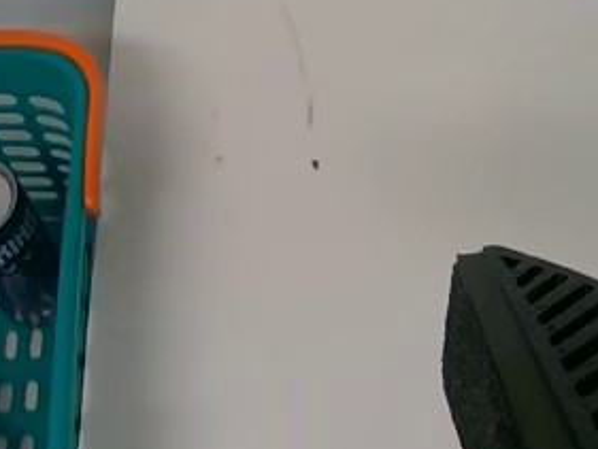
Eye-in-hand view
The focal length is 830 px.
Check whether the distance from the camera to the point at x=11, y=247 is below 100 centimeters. yes
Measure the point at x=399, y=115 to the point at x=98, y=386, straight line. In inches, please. 9.4 inches
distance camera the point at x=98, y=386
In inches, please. 17.4 inches
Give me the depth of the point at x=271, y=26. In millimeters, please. 538 millimeters
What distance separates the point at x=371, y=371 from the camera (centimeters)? 44.7 centimeters
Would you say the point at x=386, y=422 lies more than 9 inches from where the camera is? yes
